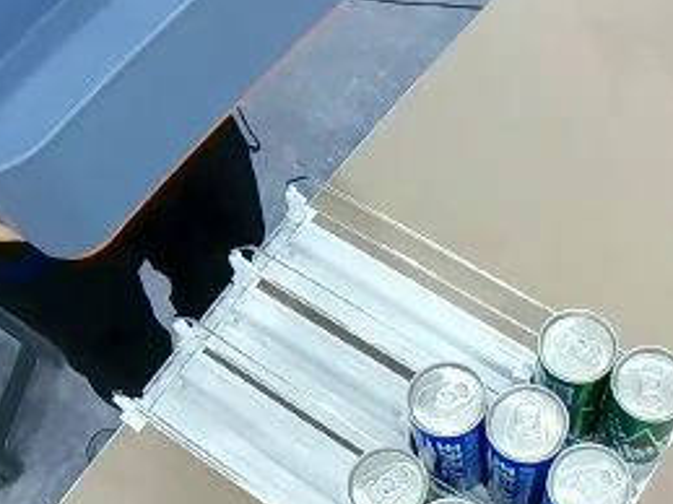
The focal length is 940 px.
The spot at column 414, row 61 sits 2.111 meters from the camera.
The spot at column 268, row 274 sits 0.793 meters from the camera.
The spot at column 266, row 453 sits 0.716 meters from the camera.
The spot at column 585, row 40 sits 0.882 meters from the camera.
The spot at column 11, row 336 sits 1.808 meters from the camera.
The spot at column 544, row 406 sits 0.559 meters from the camera.
